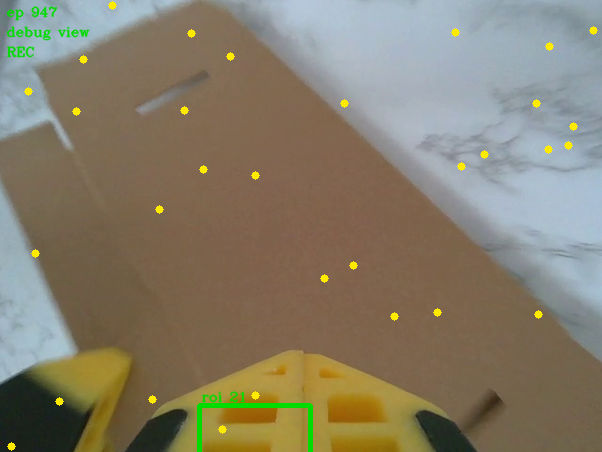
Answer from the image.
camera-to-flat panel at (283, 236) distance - 215 mm
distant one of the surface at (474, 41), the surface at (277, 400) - the surface at (474, 41)
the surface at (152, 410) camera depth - 176 mm
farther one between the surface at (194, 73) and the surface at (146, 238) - the surface at (194, 73)
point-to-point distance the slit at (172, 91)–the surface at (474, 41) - 211 mm
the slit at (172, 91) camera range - 269 mm
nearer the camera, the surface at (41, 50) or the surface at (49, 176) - the surface at (49, 176)
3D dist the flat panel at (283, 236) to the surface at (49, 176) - 160 mm
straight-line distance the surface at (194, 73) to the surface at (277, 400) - 268 mm
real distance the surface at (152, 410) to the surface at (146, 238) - 93 mm
